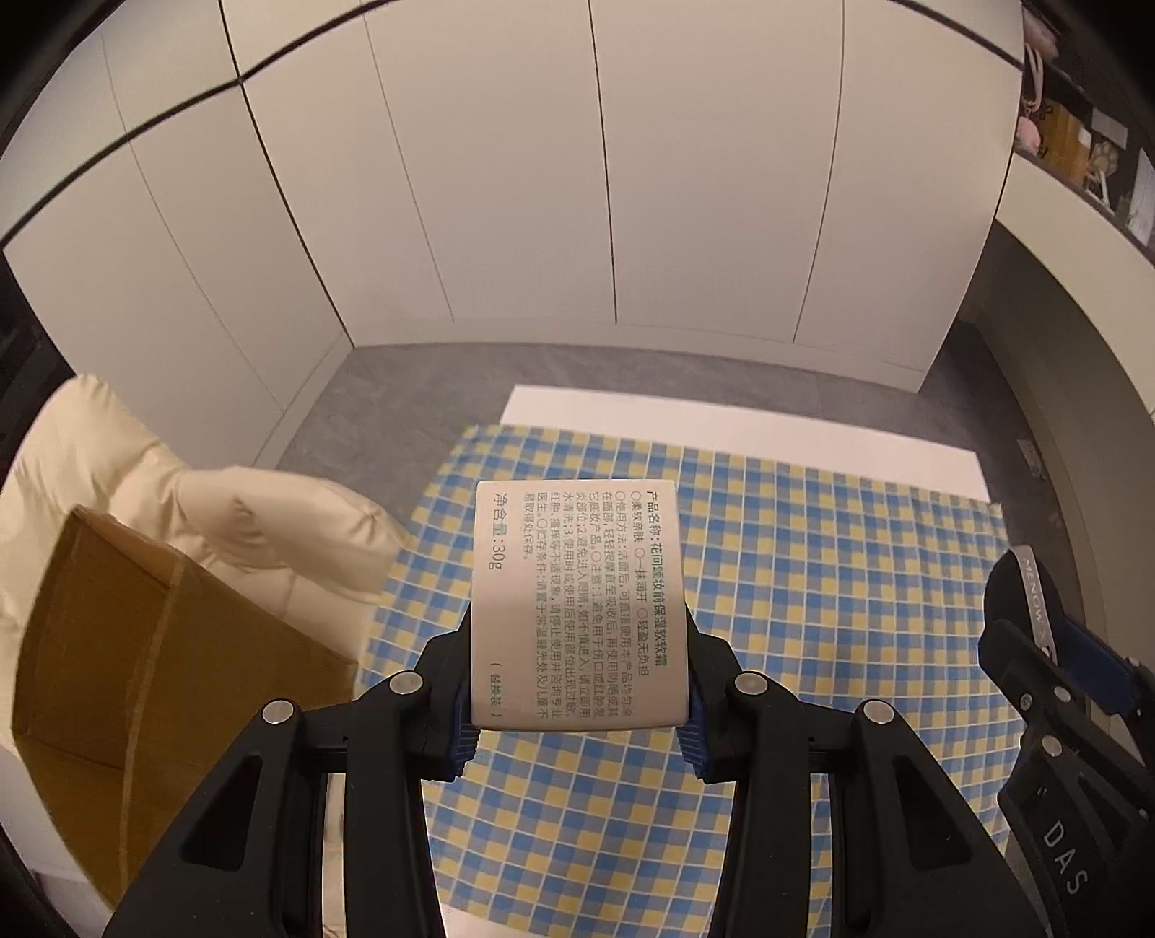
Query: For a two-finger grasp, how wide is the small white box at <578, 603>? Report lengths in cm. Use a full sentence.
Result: To fit around the small white box at <578, 603>, the fingers should spread 4.2 cm.
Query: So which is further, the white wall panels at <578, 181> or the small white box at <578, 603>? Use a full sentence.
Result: When the white wall panels at <578, 181> and the small white box at <578, 603> are compared by camera distance, the farther is the white wall panels.
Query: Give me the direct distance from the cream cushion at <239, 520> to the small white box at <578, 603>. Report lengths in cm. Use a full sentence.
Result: The 3D distance between the cream cushion at <239, 520> and the small white box at <578, 603> comes to 43.0 cm.
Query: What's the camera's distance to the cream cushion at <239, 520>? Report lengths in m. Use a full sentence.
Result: In this image, the depth of the cream cushion at <239, 520> is roughly 0.351 m.
